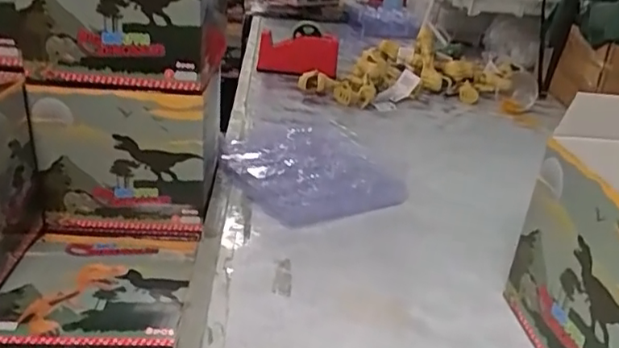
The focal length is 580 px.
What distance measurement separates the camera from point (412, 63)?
57.42 inches

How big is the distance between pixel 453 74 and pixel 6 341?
1.205 m

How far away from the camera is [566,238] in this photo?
55.9cm

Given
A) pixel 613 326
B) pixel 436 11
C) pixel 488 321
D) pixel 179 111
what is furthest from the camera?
pixel 436 11

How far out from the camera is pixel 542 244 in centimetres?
60.0

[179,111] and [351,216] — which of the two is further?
[351,216]

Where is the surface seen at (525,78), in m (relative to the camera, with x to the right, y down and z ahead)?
(0.538, -0.237, 1.446)

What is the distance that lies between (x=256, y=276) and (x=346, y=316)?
0.113m

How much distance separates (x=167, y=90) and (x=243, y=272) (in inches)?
9.48

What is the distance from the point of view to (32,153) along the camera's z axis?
0.732 m

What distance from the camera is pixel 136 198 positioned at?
2.551 ft

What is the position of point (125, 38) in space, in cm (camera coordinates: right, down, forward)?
(-21.7, -16.0, 68.4)

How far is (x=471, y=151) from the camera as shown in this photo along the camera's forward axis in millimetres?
1114

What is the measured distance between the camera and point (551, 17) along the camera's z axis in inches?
61.25

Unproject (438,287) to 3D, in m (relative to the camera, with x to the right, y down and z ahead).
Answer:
(0.154, 0.135, 0.694)

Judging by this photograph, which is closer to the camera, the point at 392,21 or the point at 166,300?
the point at 166,300

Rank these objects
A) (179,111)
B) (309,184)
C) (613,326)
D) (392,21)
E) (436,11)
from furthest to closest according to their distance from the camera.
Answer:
(392,21) > (436,11) > (309,184) > (179,111) > (613,326)

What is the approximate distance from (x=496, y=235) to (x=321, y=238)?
0.744ft

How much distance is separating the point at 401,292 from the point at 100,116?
1.403ft

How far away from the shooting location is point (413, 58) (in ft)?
4.755

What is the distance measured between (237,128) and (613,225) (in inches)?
31.88

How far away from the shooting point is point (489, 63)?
1495mm

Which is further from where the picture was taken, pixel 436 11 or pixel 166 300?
pixel 436 11
